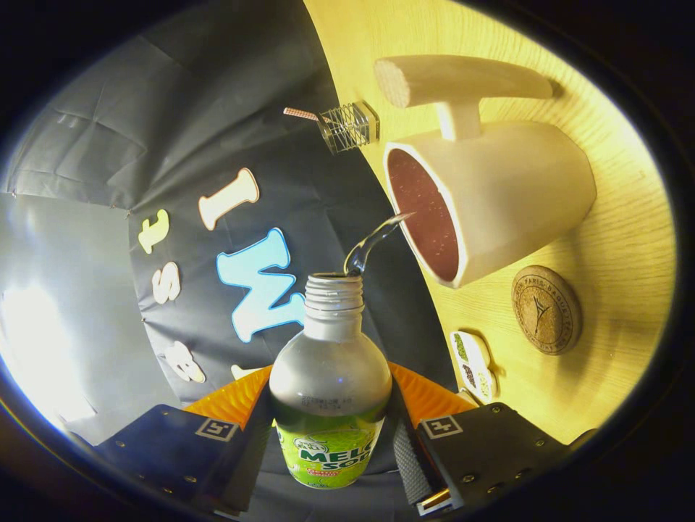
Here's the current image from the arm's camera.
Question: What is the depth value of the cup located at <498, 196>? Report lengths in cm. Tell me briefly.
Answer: The camera is 6.7 cm from the cup located at <498, 196>.

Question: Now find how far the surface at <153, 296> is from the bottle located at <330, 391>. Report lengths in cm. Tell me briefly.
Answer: Best guess: 116.7 cm.

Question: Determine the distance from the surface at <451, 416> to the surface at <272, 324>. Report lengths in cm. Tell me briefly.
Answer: approx 66.4 cm

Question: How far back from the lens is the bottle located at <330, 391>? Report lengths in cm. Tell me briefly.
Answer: Its depth is about 8.6 cm.

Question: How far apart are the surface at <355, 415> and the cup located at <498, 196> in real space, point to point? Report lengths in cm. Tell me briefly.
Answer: About 11.6 cm apart.

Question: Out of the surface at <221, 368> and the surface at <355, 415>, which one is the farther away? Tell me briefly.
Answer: The surface at <221, 368> is more distant.

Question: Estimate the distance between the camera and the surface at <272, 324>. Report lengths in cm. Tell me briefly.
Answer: Roughly 65.6 cm from the viewpoint.

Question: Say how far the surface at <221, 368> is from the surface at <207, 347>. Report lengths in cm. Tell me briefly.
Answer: Somewhere around 10.5 cm.

